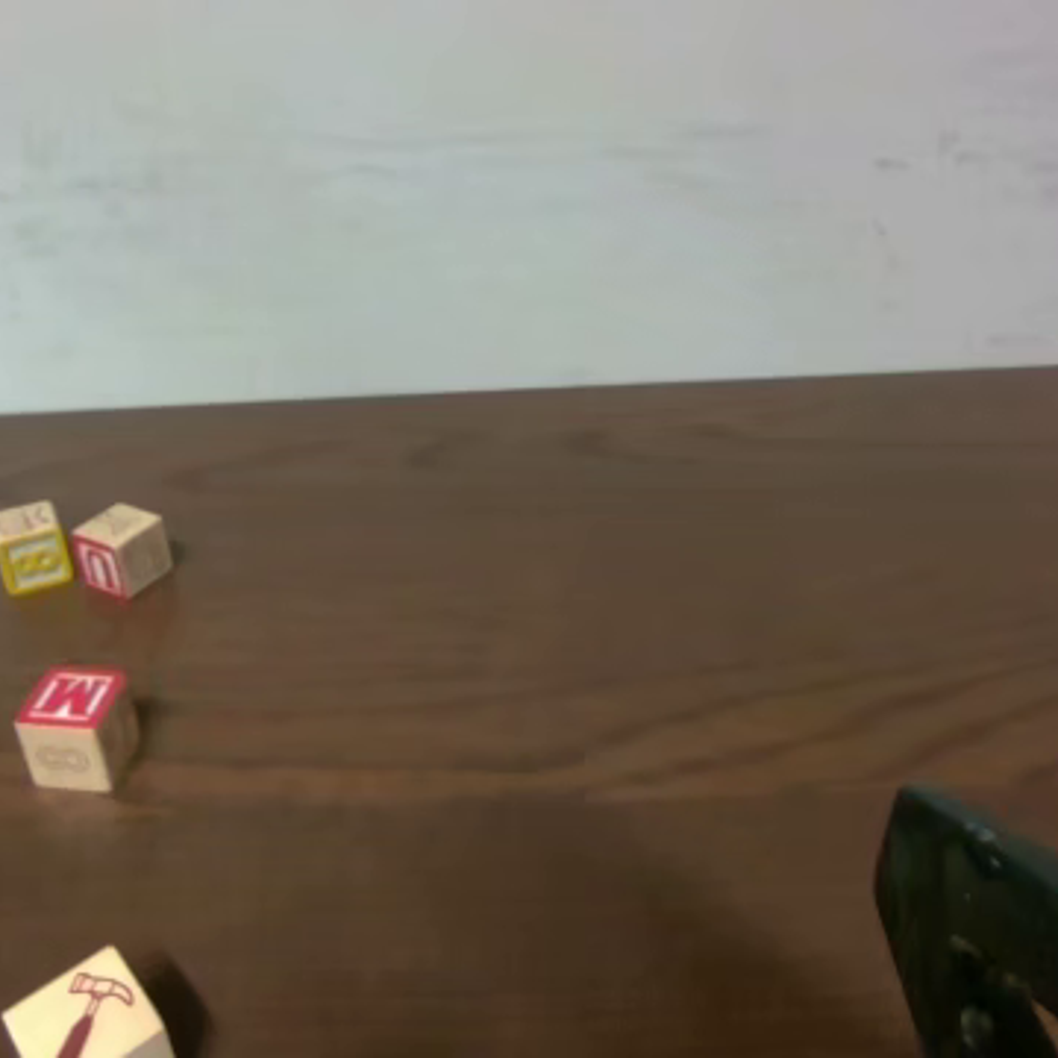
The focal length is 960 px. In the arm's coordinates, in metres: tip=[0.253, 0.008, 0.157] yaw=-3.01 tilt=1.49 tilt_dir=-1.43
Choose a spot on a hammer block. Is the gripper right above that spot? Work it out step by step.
Hammer block: pixel (86, 1015)
Going straight down, the gripper lands: below the image
Offset right in the image ≈ -0.087 m
Offset up in the image ≈ 0.080 m
Image right, in the arm's axes = (cos(yaw), sin(yaw)) = (cos(-3.01), sin(-3.01)) = (-0.991, -0.131)
Image up, in the arm's axes = (-sin(yaw), cos(yaw)) = (0.131, -0.991)
Move = offset right × image right + offset up × image up = -0.087 × (-0.991, -0.131) + 0.080 × (0.131, -0.991) = (0.097, -0.068) m
New position = tip + move = (0.253, 0.008) + (0.097, -0.068) = (0.350, -0.060) m
Distance to move = √(0.097² + (-0.068)²) = 0.118 m
Lined up (within 0.02 m)? 0.118 ≥ 0.02, so no
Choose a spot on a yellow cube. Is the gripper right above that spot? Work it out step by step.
Yellow cube: pixel (27, 533)
Going straight down, the gripper lands: below the image
Offset right in the image ≈ -0.176 m
Offset up in the image ≈ 0.307 m
Image right, in the arm's axes = (cos(yaw), sin(yaw)) = (cos(-3.01), sin(-3.01)) = (-0.991, -0.131)
Image up, in the arm's axes = (-sin(yaw), cos(yaw)) = (0.131, -0.991)
Move = offset right × image right + offset up × image up = -0.176 × (-0.991, -0.131) + 0.307 × (0.131, -0.991) = (0.215, -0.281) m
New position = tip + move = (0.253, 0.008) + (0.215, -0.281) = (0.468, -0.273) m
Distance to move = √(0.215² + (-0.281)²) = 0.354 m
Lined up (within 0.02 m)? 0.354 ≥ 0.02, so no
